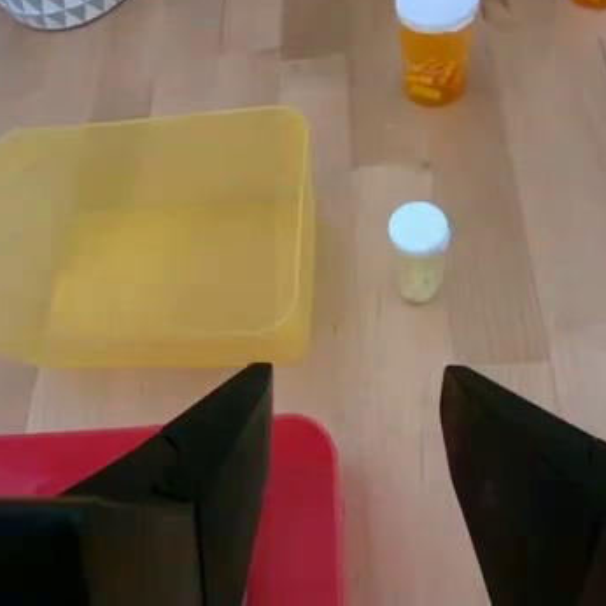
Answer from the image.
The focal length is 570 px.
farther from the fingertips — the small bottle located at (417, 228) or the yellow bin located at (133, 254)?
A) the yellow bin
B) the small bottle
A
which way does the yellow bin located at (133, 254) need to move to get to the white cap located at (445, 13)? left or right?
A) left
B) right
B
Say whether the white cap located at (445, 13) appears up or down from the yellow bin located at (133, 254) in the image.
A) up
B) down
A
